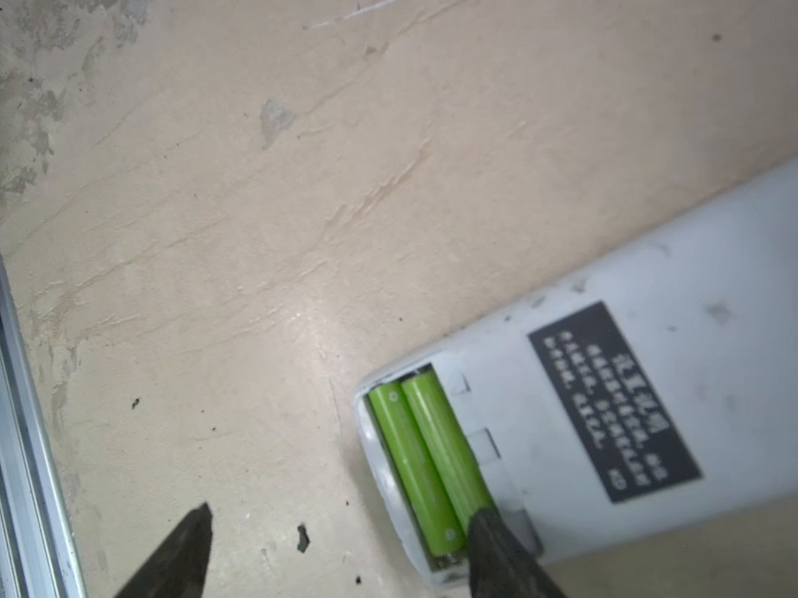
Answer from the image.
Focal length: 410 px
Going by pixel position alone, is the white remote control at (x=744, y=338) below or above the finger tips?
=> Above
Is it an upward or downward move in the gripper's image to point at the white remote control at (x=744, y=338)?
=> Up
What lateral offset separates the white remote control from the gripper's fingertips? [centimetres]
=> 8.0 cm right
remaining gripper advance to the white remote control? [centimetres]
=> 0.6 cm
